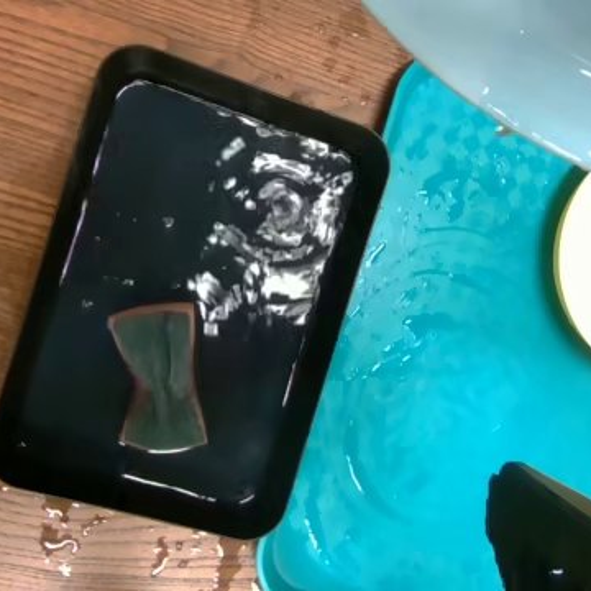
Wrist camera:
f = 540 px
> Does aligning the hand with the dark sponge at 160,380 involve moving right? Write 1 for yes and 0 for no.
0
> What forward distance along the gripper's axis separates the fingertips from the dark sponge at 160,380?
approximately 21 centimeters
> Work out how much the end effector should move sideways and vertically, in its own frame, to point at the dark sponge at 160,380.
left: 4 centimeters and down: 12 centimeters
